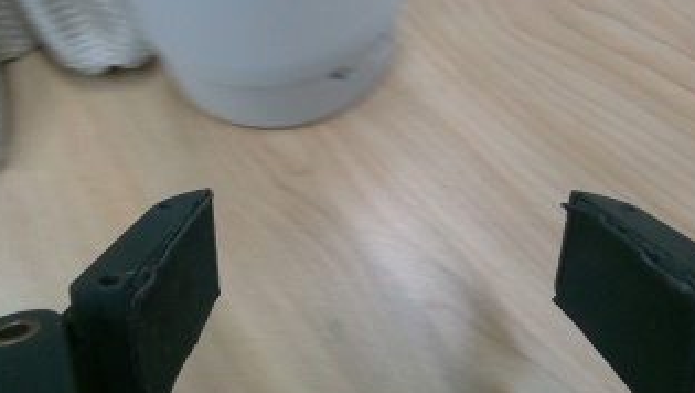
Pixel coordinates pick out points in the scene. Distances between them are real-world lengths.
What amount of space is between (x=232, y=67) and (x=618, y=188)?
11.9 centimetres

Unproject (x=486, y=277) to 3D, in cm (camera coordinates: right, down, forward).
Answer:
(3.9, 2.3, 13.6)

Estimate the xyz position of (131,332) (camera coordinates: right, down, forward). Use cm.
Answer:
(-2.9, 1.8, 6.4)

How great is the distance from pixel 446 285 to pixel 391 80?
72 mm

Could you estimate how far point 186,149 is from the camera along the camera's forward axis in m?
0.15

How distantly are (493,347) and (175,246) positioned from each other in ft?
0.29

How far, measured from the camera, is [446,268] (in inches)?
5.38

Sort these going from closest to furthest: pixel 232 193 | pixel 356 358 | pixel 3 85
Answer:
pixel 356 358, pixel 232 193, pixel 3 85

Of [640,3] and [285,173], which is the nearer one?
[285,173]

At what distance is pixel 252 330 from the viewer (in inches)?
5.18

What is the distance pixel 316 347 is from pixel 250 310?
0.02m

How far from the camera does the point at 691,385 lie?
2.57 inches

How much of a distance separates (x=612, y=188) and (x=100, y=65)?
6.73 inches

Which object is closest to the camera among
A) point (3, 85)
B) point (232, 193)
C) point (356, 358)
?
point (356, 358)

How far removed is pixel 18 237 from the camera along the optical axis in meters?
0.14

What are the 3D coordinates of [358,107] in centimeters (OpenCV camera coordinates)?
(0.4, -3.0, 16.0)

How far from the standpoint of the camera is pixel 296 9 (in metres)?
0.12

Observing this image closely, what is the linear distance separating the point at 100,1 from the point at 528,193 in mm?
155

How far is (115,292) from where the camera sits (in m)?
0.06

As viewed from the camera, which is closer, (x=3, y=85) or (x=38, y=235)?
(x=38, y=235)

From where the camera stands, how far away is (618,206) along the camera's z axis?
0.280 feet

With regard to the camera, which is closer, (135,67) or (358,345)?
(358,345)

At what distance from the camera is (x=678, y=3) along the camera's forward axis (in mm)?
175
